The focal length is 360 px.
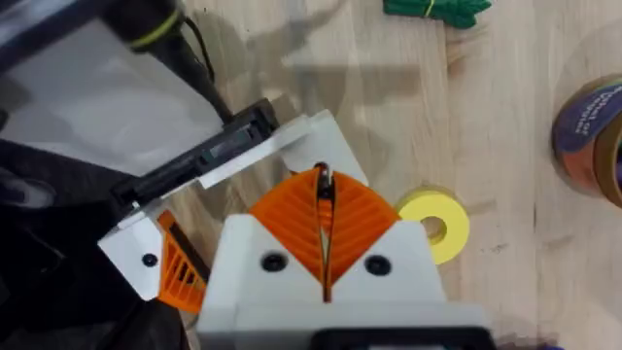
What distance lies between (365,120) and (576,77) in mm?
230

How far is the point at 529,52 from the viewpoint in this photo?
1.230ft

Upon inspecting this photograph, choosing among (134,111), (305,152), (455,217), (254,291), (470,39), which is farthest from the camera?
(455,217)

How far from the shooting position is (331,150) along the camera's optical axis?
0.218 m

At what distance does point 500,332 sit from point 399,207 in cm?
22.8

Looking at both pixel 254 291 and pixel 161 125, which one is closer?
pixel 254 291

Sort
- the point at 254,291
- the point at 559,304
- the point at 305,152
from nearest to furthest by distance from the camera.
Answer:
1. the point at 254,291
2. the point at 305,152
3. the point at 559,304

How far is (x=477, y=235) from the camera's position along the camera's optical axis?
42.7cm

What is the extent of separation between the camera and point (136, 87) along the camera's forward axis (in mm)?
142

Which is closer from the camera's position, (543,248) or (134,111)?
(134,111)

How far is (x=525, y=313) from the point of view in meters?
0.454

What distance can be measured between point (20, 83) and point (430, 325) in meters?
0.139

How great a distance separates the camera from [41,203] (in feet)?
4.225

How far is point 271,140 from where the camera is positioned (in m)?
0.203

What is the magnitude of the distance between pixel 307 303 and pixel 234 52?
32.6cm

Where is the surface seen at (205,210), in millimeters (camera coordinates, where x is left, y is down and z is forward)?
(129, 48, 418)

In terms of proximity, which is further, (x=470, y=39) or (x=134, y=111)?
(x=470, y=39)

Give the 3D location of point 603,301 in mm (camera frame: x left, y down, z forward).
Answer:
(-365, 168, 451)

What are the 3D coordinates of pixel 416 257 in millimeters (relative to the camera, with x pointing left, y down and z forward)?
(-34, 30, 120)

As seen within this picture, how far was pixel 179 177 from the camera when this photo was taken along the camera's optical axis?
213 millimetres

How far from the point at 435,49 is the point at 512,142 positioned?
0.138m

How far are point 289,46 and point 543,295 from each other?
0.434 m

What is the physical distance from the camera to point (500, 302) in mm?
450
